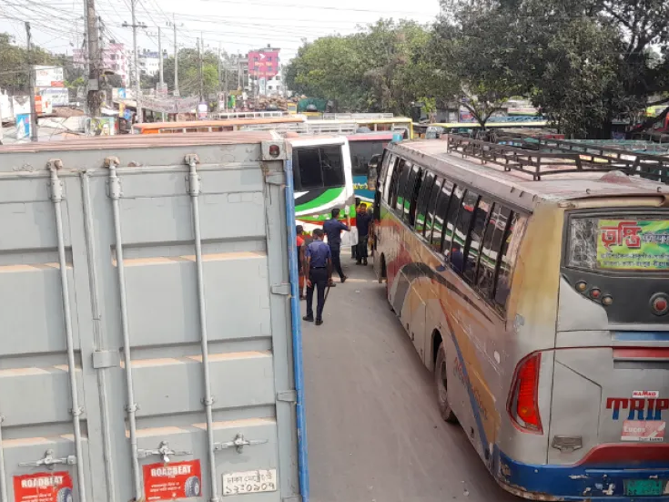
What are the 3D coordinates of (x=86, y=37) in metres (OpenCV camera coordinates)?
(-6.98, -6.00, 21.36)

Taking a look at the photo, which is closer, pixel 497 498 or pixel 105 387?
pixel 105 387

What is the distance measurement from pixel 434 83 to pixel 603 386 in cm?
3316

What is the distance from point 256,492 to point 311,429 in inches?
130

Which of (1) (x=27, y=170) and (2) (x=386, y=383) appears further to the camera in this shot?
(2) (x=386, y=383)

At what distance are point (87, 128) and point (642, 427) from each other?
66.8ft

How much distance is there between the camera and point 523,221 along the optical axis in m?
5.36

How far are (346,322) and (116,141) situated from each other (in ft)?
23.4

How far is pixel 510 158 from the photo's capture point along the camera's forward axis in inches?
274

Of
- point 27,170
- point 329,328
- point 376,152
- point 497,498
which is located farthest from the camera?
point 376,152

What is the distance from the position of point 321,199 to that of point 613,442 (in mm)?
12359

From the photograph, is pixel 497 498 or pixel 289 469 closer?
pixel 289 469

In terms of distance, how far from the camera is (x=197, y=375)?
4.14 meters

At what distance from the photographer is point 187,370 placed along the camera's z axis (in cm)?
413

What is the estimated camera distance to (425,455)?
23.1 ft

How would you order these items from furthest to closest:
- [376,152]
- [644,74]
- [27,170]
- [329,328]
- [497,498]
[644,74] > [376,152] > [329,328] > [497,498] > [27,170]

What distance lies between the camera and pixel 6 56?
164 feet

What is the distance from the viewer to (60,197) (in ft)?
12.9

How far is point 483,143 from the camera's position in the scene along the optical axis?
8.36 m

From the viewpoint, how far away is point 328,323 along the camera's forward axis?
11696 mm

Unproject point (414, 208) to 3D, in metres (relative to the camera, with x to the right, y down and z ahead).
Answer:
(1.04, -0.56, 9.94)

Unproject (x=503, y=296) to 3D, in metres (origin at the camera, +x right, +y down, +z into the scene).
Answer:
(1.21, 0.33, 5.48)

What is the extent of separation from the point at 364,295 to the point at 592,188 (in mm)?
8351
